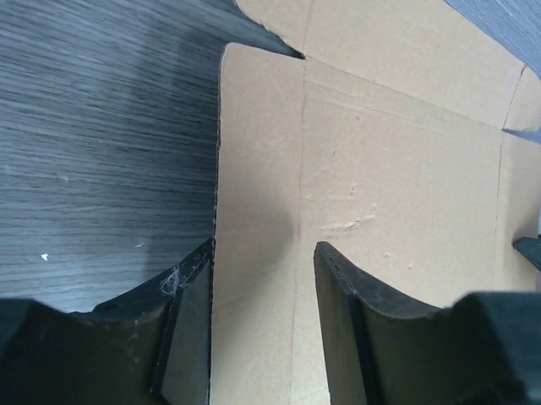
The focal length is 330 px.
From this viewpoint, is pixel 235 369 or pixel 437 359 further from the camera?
pixel 235 369

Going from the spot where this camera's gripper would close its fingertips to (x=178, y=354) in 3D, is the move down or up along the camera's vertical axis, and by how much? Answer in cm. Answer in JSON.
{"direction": "down", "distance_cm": 1.9}

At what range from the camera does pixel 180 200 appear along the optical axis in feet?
0.520

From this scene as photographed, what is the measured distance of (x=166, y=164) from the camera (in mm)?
148

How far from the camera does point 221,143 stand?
0.480ft

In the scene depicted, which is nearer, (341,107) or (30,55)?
(30,55)

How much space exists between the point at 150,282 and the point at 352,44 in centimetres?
15.8

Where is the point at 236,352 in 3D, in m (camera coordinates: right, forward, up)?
(-0.017, 0.163, -0.074)

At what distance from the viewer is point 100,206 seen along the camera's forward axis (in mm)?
139

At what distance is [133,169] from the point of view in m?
0.141

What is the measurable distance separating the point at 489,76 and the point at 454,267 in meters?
0.153

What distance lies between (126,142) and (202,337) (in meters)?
0.083

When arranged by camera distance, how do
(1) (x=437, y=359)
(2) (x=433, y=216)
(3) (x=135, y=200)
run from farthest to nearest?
(2) (x=433, y=216), (3) (x=135, y=200), (1) (x=437, y=359)

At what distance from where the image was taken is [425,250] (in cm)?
24.4

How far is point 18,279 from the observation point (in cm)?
13.1

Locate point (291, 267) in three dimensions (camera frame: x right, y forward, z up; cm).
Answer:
(1.1, 17.8, -3.4)

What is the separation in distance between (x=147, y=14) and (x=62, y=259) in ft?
0.342

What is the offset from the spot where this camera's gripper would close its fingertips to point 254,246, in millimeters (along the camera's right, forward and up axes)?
(-6, 13, -4)

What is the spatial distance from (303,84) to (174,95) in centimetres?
6.5

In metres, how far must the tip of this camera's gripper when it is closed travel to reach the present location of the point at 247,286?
0.028

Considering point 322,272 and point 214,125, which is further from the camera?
point 214,125

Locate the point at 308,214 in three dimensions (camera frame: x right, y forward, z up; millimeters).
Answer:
(21, 180, -6)

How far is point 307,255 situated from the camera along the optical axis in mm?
184

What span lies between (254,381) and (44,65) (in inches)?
6.55

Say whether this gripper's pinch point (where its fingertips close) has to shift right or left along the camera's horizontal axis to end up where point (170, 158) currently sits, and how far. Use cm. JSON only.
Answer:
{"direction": "left", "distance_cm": 4.3}

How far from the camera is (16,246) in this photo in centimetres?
12.7

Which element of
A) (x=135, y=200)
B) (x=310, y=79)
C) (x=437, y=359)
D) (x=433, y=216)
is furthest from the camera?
(x=433, y=216)
